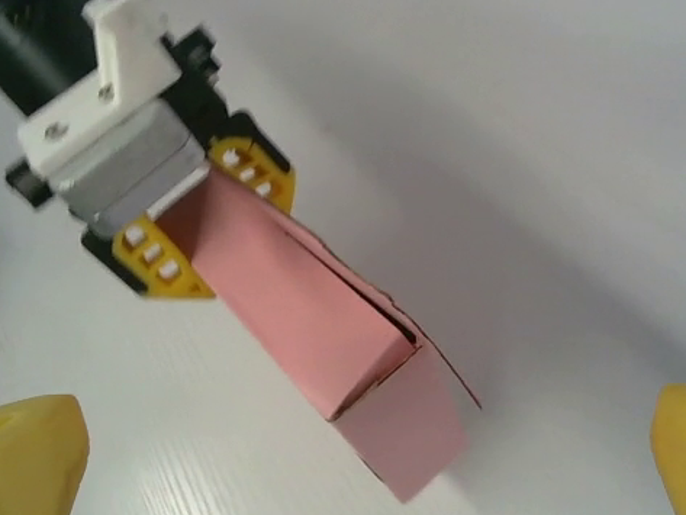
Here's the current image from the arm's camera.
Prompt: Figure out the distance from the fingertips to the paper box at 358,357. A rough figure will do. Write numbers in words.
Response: Ten centimetres.

